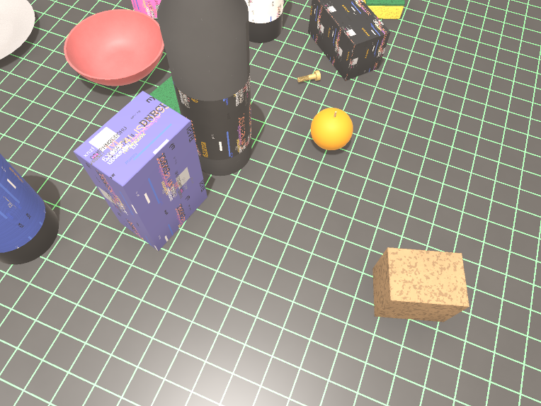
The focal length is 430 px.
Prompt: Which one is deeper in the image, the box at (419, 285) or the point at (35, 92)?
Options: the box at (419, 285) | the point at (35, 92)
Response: the point at (35, 92)

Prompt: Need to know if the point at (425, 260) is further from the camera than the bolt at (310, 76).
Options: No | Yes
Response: No

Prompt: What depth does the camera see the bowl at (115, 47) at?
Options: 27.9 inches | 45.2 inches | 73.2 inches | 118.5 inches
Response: 27.9 inches

